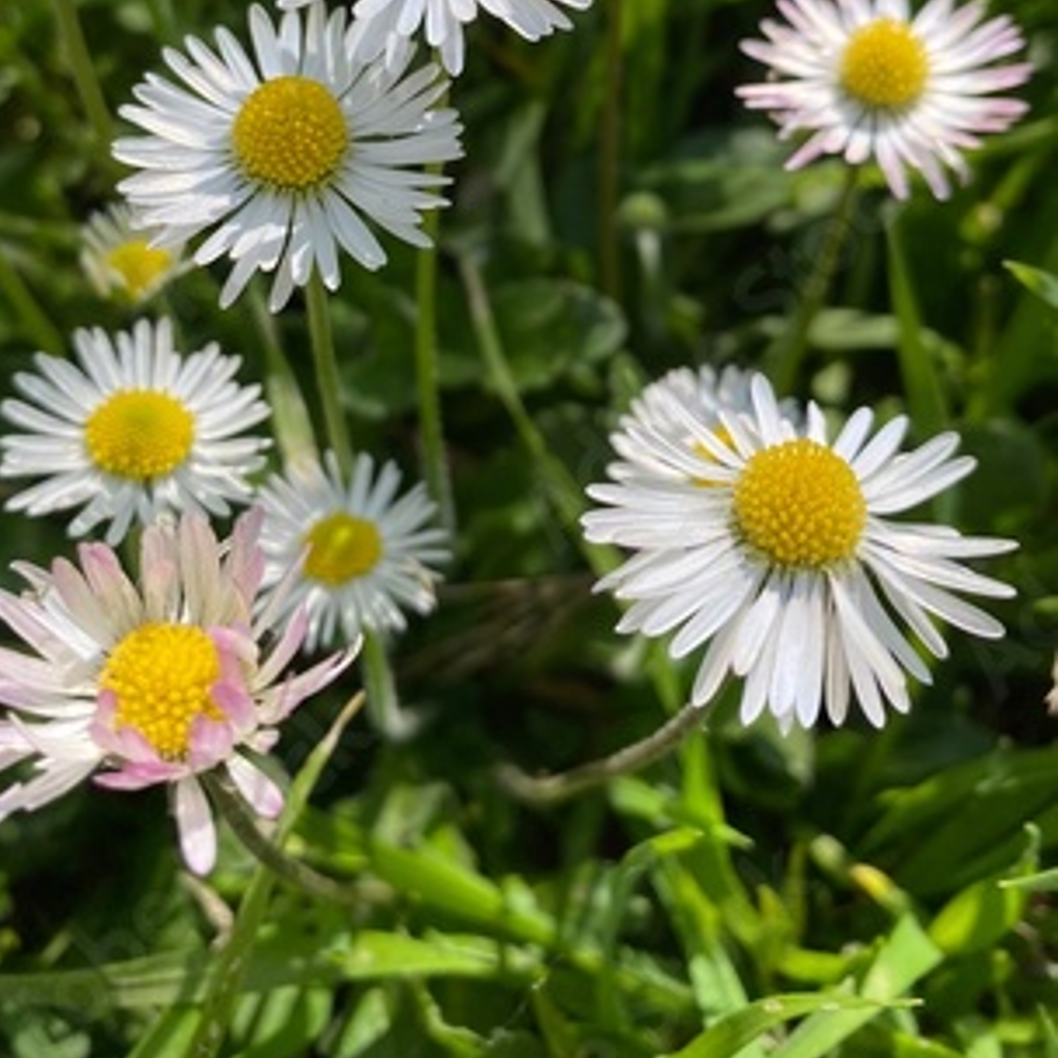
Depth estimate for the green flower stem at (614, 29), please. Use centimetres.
21.0
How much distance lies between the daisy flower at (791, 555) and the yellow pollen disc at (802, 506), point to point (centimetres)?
0.3
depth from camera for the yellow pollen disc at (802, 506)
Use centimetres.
16.3
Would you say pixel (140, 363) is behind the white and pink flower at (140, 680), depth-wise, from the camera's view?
yep
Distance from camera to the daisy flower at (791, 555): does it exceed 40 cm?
nope
